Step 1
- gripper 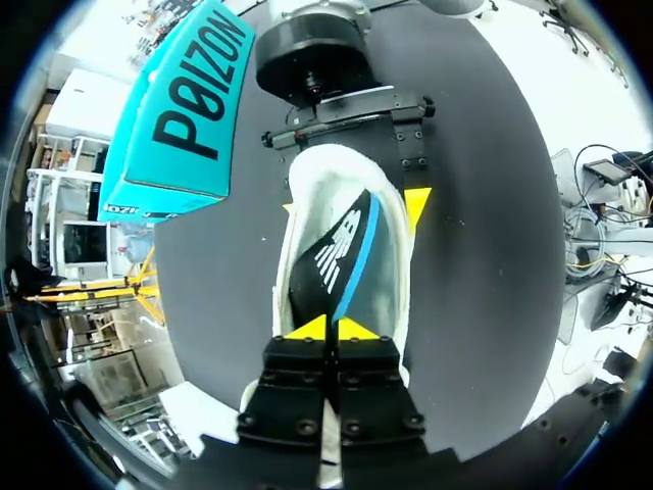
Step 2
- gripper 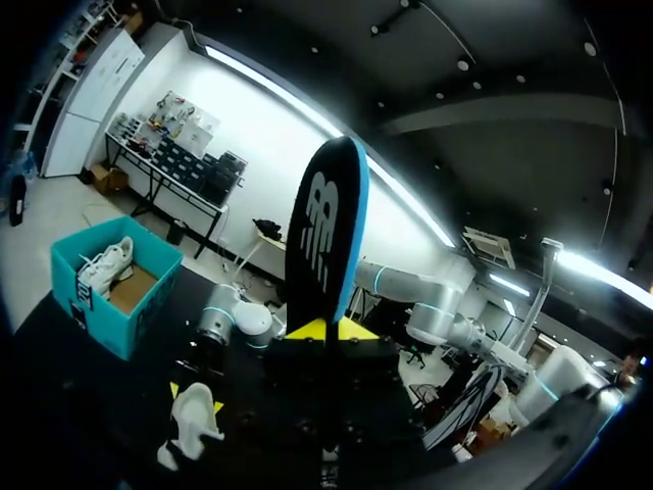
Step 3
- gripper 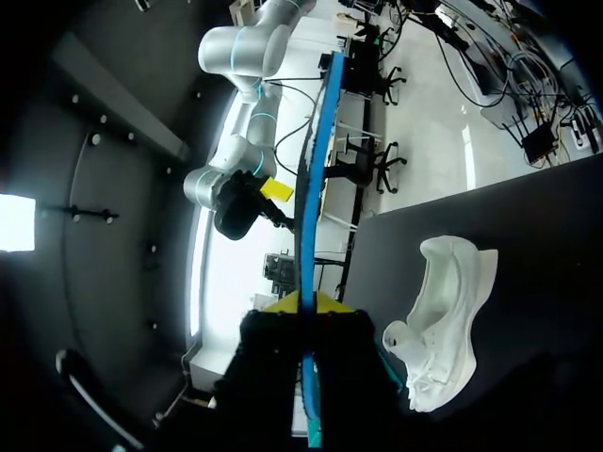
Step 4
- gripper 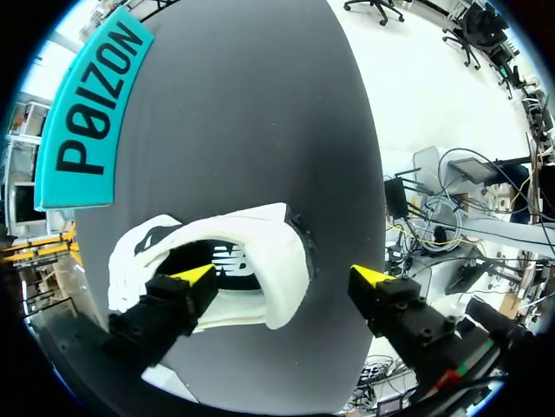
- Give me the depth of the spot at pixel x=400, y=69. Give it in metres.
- The depth is 0.840 m.
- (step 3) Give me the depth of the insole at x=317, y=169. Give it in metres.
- Around 0.085 m.
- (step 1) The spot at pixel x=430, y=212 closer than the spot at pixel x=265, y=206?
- Yes
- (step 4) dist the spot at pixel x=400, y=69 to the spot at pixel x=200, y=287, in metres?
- Approximately 1.577 m.
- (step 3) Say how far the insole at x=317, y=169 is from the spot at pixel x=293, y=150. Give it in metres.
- Somewhere around 3.453 m.
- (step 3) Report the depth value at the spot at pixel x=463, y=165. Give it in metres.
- 1.006 m or so.
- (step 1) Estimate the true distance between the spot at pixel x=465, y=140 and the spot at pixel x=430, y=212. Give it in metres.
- Roughly 0.086 m in a straight line.
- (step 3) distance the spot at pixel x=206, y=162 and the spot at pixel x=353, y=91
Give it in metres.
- Estimated: 2.580 m.
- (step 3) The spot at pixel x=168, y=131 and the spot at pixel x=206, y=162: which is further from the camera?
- I'd go with the spot at pixel x=206, y=162.
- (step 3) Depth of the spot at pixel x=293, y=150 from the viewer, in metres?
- 3.306 m, roughly.
